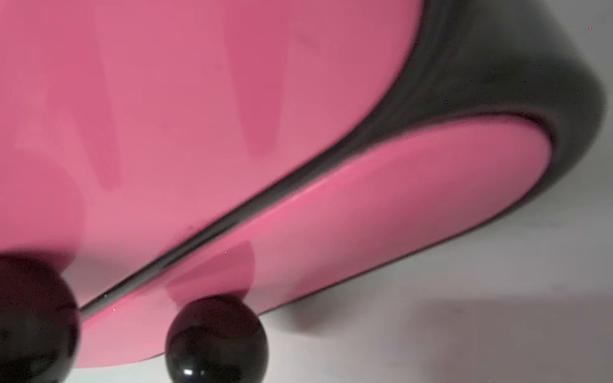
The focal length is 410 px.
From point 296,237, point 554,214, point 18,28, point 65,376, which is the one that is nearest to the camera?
point 18,28

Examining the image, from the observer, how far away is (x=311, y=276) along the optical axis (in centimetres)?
11.8

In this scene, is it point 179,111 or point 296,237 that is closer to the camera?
point 179,111

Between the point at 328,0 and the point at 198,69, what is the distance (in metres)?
0.015

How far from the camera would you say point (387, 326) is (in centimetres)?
12.8

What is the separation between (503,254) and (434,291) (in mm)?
18

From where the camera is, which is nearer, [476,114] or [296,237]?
[476,114]

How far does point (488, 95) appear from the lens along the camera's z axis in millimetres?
71

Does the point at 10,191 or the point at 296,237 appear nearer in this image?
the point at 10,191

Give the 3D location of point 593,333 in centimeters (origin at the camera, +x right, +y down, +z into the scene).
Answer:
(5.8, 2.8, 10.3)

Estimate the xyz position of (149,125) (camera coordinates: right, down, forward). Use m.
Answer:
(-0.020, -0.008, 0.051)

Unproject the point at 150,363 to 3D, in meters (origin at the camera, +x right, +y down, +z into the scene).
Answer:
(-0.074, 0.077, 0.184)

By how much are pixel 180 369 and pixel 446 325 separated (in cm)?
7.0

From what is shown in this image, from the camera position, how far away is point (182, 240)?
81 millimetres

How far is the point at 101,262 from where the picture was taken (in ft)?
0.265

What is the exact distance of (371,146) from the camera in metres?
0.070

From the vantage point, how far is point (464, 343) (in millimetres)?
116

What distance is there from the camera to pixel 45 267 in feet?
0.237

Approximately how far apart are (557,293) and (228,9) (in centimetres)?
9.8

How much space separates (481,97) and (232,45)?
1.61 inches

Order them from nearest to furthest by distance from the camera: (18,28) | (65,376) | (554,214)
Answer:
1. (18,28)
2. (65,376)
3. (554,214)

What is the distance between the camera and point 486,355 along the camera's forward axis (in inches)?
4.43

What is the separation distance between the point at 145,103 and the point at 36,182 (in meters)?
0.023
